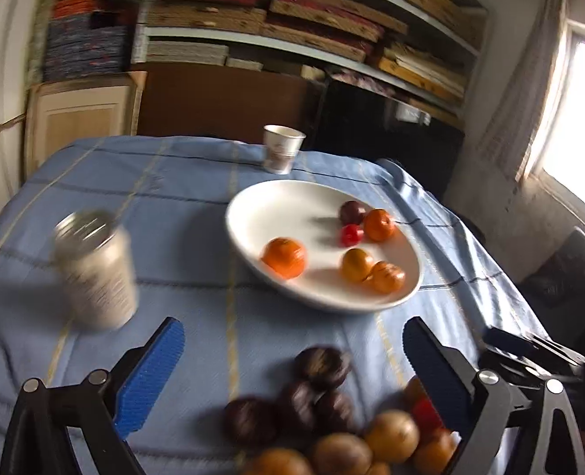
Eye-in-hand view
viewer distance to the surface at (281,275) ... 26.5 cm
depth to the surface at (404,237) ... 38.3 cm
nearer the camera, the surface at (354,72) or the surface at (426,336) ... the surface at (426,336)
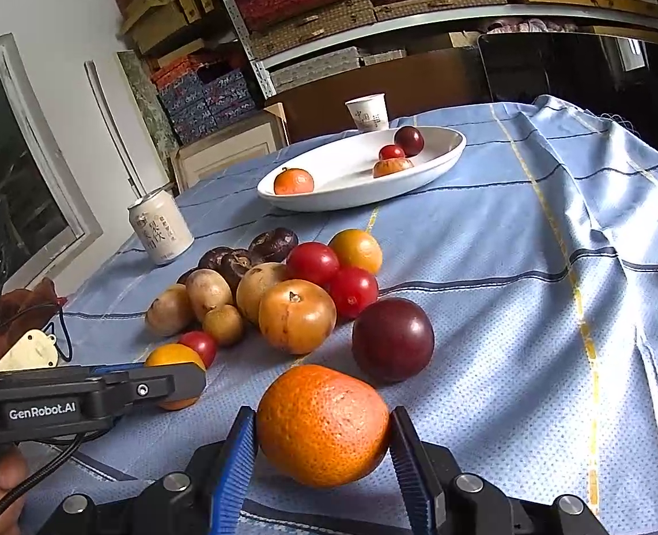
viewer distance to the surface at (118,510) ... 5.8 cm
depth to the surface at (472,118) ... 60.1 cm
nearer the camera, the surface at (461,71) or the surface at (340,136) ... the surface at (340,136)
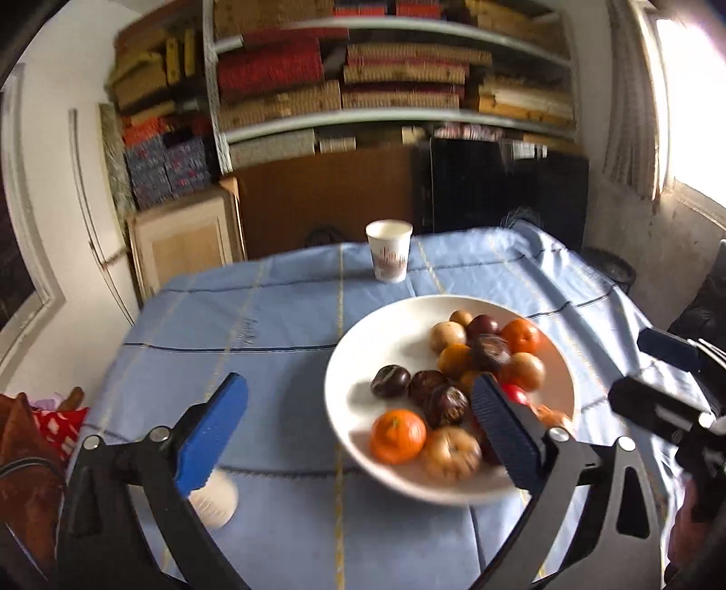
viewer distance to the surface at (190,115) ... 109.2 cm
depth to the surface at (257,267) ... 53.6 cm
nearer the camera, the surface at (485,218) or the surface at (343,376) ... the surface at (343,376)
